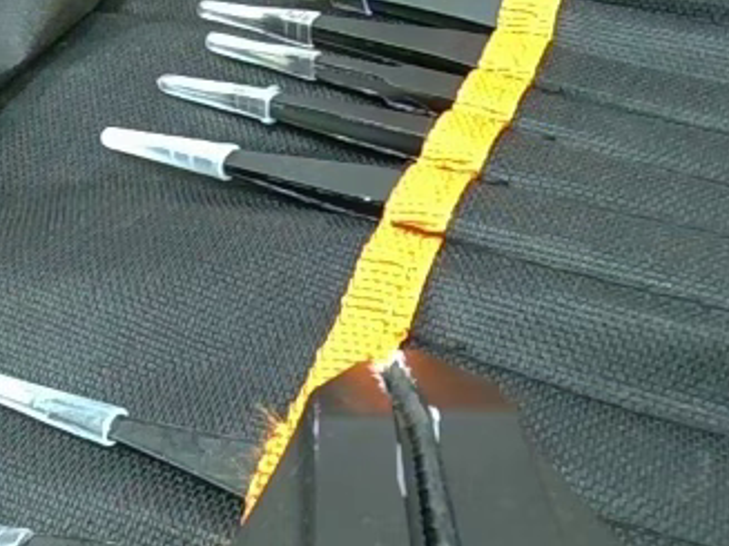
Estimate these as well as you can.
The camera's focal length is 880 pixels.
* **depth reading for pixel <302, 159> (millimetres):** 145
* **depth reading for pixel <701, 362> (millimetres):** 108
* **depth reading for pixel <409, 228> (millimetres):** 126
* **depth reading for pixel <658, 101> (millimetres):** 150
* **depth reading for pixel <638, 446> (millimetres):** 104
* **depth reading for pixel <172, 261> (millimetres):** 121
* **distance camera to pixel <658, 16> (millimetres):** 161
